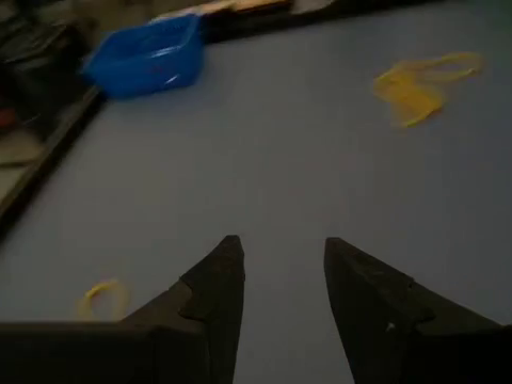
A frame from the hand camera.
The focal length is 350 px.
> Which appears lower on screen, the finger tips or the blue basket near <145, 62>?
The finger tips.
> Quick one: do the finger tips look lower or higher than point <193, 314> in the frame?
Higher.
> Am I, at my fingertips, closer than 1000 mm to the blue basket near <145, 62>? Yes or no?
Yes.
